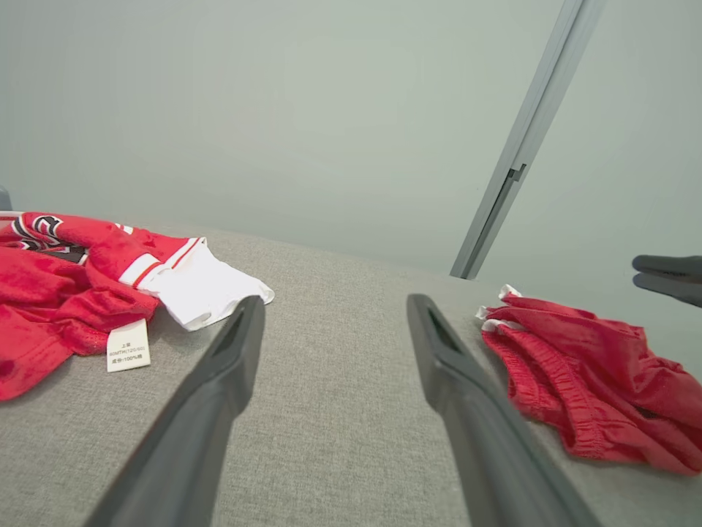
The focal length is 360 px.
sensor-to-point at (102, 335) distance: 23.4 cm.
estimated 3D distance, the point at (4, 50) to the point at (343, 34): 58.1 cm.
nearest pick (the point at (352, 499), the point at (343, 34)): The point at (352, 499).
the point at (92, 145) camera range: 65.2 cm.
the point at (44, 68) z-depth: 58.4 cm.
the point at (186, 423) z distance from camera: 6.5 cm.
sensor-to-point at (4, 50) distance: 56.4 cm.
